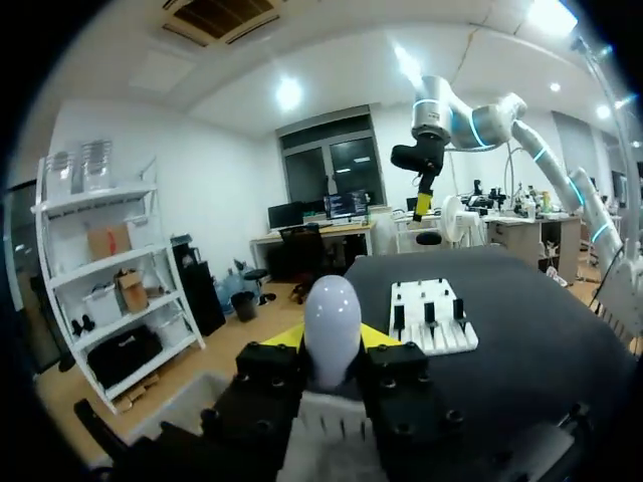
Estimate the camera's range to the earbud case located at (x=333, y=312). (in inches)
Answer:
Maybe 3.3 inches.
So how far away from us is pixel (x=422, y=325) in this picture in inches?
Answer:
The depth is 13.7 inches.
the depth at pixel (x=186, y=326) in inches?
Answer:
It's roughly 57.0 inches from the lens.
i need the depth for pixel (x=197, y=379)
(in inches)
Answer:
7.2 inches from the camera.
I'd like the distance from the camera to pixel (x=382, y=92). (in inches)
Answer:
The camera is 89.3 inches from pixel (x=382, y=92).
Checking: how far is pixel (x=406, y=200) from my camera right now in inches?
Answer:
112.1 inches.
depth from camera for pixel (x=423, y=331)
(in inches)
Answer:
The camera is 13.0 inches from pixel (x=423, y=331).
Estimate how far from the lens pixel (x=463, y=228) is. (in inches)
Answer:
It's roughly 48.9 inches from the lens.
